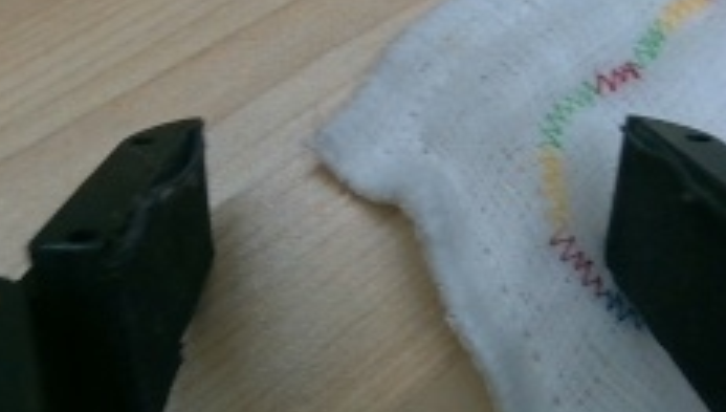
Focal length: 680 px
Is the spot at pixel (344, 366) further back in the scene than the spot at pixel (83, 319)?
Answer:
yes
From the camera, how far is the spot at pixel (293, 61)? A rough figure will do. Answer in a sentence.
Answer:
The estimated depth of the spot at pixel (293, 61) from the camera is 0.12 m.
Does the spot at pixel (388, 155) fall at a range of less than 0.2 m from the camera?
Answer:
yes
